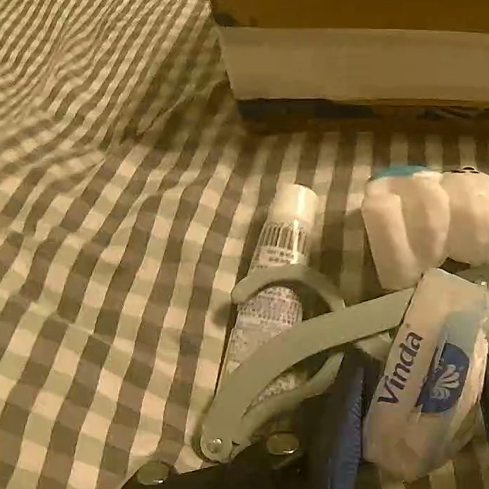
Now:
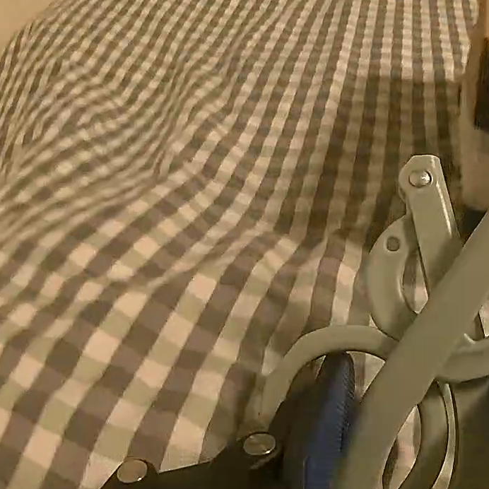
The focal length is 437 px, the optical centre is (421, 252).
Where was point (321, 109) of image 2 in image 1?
[158, 49]
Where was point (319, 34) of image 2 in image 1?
out of view
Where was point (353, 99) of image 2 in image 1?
[189, 36]
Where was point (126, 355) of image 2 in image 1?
out of view
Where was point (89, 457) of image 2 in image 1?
out of view
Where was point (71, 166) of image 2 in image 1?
out of view
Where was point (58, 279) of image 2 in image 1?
out of view
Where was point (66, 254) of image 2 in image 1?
out of view
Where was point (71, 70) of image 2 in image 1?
out of view
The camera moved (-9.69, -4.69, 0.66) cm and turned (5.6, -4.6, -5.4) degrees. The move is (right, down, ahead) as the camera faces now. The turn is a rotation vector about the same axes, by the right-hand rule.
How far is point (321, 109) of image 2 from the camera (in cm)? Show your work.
In image 1: (158, 49)
Lens distortion: too large to triangulate
Depth ≈ 29.2 cm
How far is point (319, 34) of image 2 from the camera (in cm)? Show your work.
In image 1: out of view, so can't triangulate
Depth ≈ 36.4 cm
